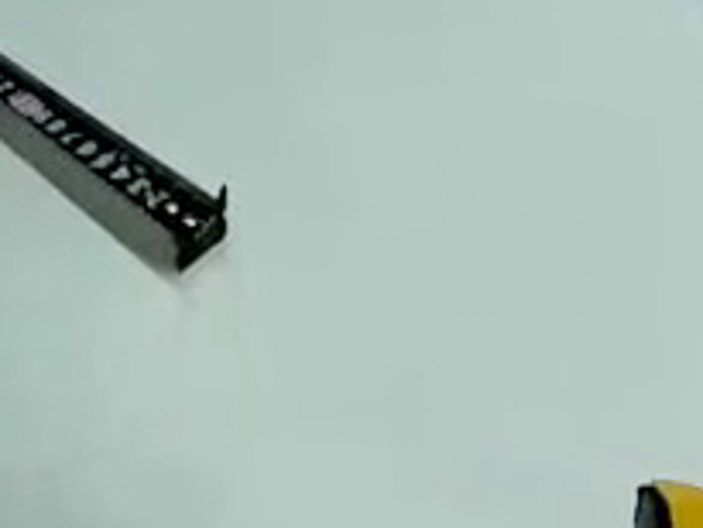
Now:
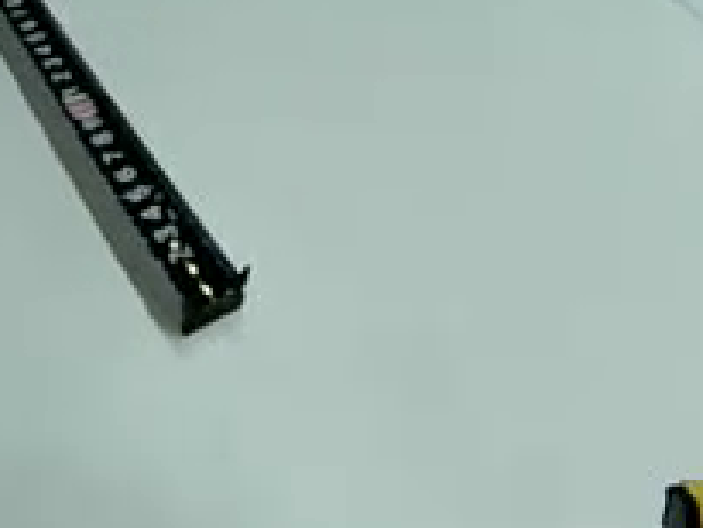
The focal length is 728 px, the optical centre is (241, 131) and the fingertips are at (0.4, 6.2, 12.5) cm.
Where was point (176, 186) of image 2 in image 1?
[137, 146]
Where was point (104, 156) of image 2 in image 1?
[63, 138]
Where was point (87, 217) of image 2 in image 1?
[54, 192]
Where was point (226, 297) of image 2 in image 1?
[210, 225]
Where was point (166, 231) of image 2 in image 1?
[138, 184]
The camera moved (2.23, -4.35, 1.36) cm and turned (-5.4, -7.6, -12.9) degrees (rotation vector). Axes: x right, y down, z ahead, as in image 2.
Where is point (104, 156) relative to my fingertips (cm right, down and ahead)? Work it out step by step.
Same point in image 1: (63, 138)
Lens distortion: small
With the camera's turn undone = (63, 138) rotated by (5.4, 7.6, 12.9) degrees = (172, 42)
Parallax in y = 42 - 156 = -114 px
Pixels from centre = 42 - 131 = -89 px
Depth = (focal length × move down - pixels from centre × move ahead) / parallax = (728 × (-4.35) - (-89) × 1.36) / (-114) = (-3166.8 - (-121.04)) / (-114) = -3045.76 / (-114) = 26.7 cm
Right of the camera = (x - centre x) × depth / focal length = (104 - 241) × 26.7 / 728 = -5.0 cm
Down from the camera = (y - centre y) × depth / focal length = (156 - 131) × 26.7 / 728 = 0.9 cm
From the fingertips = (right, down, depth) - fingertips = (-5.0, 0.9, 26.7) - (0.4, 6.2, 12.5) = (-5.4, -5.3, 14.2) cm
Between the fingers? no
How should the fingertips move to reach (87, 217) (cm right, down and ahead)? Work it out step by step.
Same point in image 1: (54, 192)
Lens distortion: small
With the camera's turn undone = (54, 192) rotated by (5.4, 7.6, 12.9) degrees = (153, 92)
Parallax in y = 92 - 217 = -125 px
Pixels from centre = 92 - 131 = -39 px
Depth = (focal length × move down - pixels from centre × move ahead) / parallax = (728 × (-4.35) - (-39) × 1.36) / (-125) = (-3166.8 - (-53.04)) / (-125) = -3113.76 / (-125) = 24.9 cm
Right of the camera = (x - centre x) × depth / focal length = (87 - 241) × 24.9 / 728 = -5.3 cm
Down from the camera = (y - centre y) × depth / focal length = (217 - 131) × 24.9 / 728 = 2.9 cm
From the fingertips = (right, down, depth) - fingertips = (-5.3, 2.9, 24.9) - (0.4, 6.2, 12.5) = (-5.7, -3.3, 12.4) cm
Between the fingers? no
